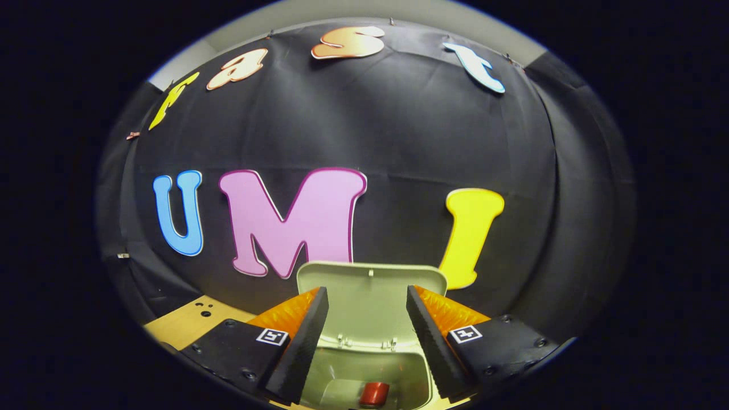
### Kindly provide the distance between the point at 483,103 and the open lid near 369,295. (Unit: millimeters)
It's about 518 millimeters.

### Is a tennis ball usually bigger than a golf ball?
Yes, a tennis ball is bigger than a golf ball.

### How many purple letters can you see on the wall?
There is one purple letter.

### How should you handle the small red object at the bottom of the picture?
Lower your open fingers around it slowly, keeping clear of the container's sides, and grip it gently.

### Please give distance of the point at 440,192 from the point at 241,162. (Unit: millimeters)
Around 431 millimeters.

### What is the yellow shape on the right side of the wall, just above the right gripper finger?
It is a yellow cutout of the letter I.

